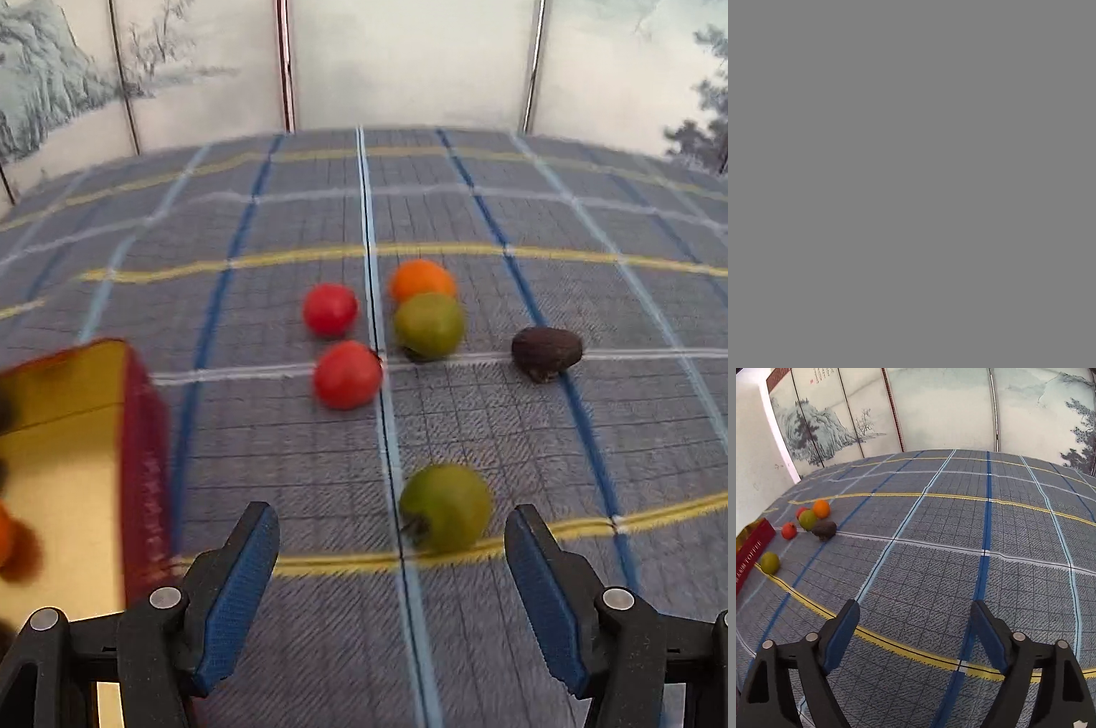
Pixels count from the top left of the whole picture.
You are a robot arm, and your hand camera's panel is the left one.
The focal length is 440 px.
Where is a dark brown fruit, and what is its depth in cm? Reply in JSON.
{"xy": [546, 352], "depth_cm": 22.0}
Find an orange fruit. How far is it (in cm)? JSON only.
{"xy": [421, 280], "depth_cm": 24.5}
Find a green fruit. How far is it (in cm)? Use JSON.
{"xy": [446, 505], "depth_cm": 15.9}
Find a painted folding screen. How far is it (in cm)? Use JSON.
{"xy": [388, 17], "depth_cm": 59.8}
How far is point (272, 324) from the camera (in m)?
0.261
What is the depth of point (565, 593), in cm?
7.5
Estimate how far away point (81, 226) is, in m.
0.364
